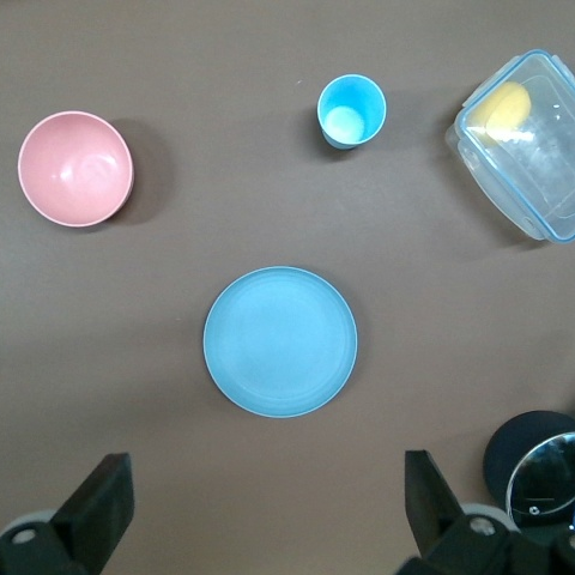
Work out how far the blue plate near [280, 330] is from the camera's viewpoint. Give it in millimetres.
roughly 622mm
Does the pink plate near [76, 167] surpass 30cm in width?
nope
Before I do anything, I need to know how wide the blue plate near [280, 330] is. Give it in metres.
roughly 0.202m
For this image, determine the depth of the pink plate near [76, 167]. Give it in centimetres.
roughly 58.9cm
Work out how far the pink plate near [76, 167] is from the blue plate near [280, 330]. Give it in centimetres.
roughly 33.7cm
